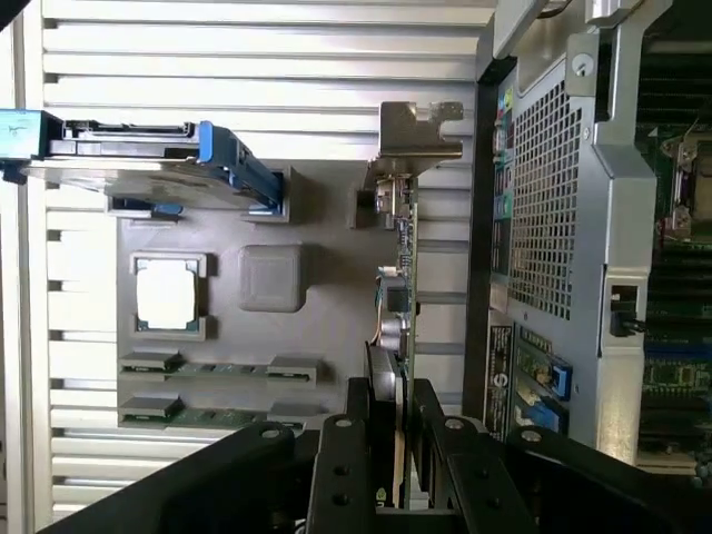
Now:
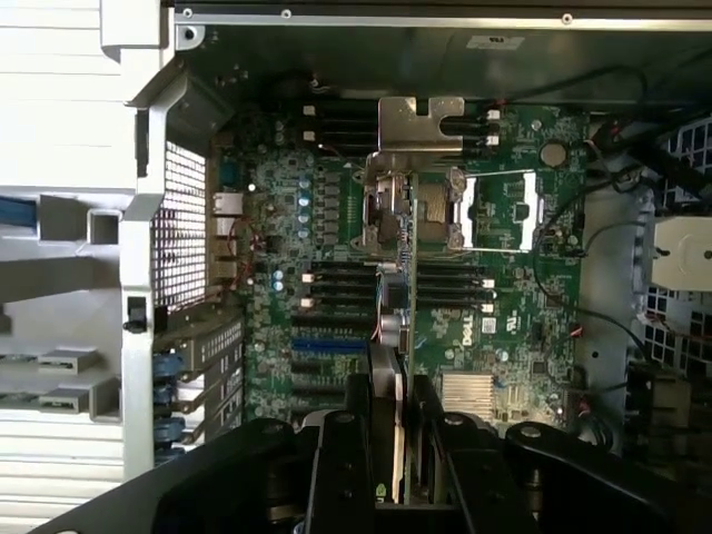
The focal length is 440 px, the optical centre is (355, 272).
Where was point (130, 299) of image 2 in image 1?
[616, 289]
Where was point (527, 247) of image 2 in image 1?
out of view
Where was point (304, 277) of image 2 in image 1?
hidden
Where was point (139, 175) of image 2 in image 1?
[597, 118]
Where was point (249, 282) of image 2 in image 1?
hidden
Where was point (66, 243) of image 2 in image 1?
[289, 228]
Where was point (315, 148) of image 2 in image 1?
hidden
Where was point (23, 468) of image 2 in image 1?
hidden
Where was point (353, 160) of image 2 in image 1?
[660, 127]
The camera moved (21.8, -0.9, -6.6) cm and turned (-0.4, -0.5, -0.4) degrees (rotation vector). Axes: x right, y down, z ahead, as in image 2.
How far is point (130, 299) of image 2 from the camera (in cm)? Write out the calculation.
Same point in image 1: (616, 289)
Lens distortion: small
With the camera's turn undone = (616, 289) rotated by (0.4, 0.5, 0.4) degrees = (621, 288)
Disparity in x = 621 - 130 = 491 px
Pixels from centre = 621 - 355 = 266 px
Depth = (focal length * move right - pixels from centre * move ahead) / disparity = (440 * 21.8 - 266 * (-6.6)) / 491 = (9592 - (-1755.6)) / 491 = 11347.6 / 491 = 23.1 cm
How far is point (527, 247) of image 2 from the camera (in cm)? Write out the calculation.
Same point in image 1: out of view, so can't triangulate
Estimated depth ≈ 31.9 cm
